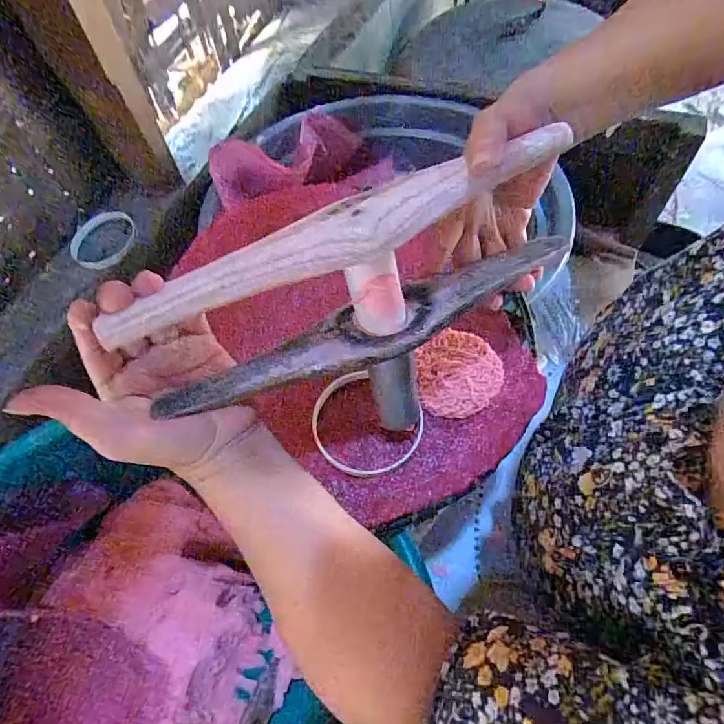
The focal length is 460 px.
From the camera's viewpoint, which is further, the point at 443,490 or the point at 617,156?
the point at 617,156

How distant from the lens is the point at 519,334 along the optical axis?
16.17 inches

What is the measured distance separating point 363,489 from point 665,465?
201mm

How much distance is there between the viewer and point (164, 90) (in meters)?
0.735

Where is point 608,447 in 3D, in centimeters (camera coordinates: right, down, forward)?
(14.2, 4.9, 26.7)

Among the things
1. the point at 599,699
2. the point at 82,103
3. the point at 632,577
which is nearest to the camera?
the point at 599,699

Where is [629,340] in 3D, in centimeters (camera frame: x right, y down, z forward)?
(16.5, -1.3, 28.6)

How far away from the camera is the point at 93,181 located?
59.1 cm

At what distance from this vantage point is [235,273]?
24.2 cm

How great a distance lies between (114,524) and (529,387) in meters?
0.401

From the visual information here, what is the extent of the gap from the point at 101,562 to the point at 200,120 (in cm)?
67.6

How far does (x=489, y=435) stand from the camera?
37.0 centimetres

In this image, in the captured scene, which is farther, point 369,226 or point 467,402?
point 467,402

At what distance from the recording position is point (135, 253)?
2.131ft

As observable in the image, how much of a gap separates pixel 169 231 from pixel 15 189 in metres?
0.179

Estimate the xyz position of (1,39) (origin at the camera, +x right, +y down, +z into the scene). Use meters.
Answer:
(-0.364, -0.326, 0.467)

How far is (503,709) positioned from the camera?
0.188 m

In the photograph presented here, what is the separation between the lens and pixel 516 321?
0.418 metres

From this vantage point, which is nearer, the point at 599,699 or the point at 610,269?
the point at 599,699

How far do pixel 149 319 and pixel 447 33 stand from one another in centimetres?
97.4

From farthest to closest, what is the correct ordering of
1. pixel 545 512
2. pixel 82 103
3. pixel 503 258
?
pixel 82 103 > pixel 503 258 > pixel 545 512

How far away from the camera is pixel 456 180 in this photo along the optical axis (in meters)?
0.261

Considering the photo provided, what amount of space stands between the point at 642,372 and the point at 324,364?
186 mm
